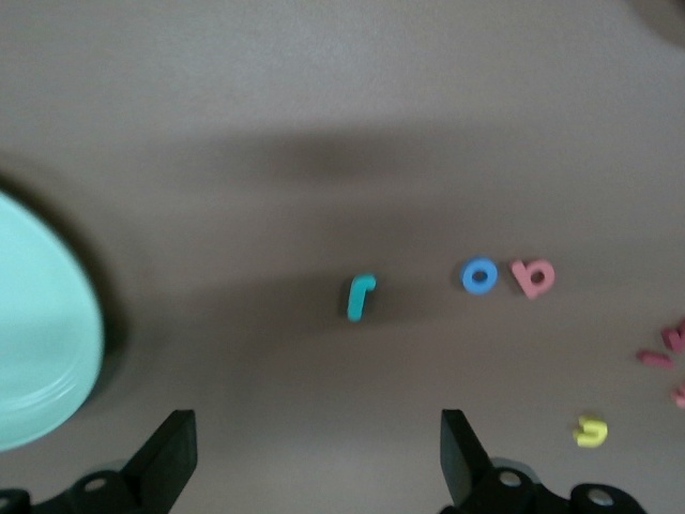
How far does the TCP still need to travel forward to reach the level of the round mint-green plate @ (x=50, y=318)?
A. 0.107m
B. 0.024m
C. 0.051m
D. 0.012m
A
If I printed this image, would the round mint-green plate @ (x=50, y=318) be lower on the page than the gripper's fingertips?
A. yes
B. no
B
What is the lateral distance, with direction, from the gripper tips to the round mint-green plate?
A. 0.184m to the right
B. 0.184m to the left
B
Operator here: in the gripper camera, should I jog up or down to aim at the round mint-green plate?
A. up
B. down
A
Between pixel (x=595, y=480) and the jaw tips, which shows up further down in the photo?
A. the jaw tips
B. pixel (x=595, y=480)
B
